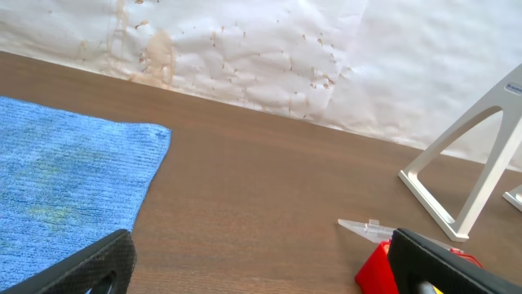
How far laterally do the gripper fingers have to travel to be aligned with the blue cloth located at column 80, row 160?
232 millimeters left
how much further forward from the fingertips to the blue cloth
199 millimeters
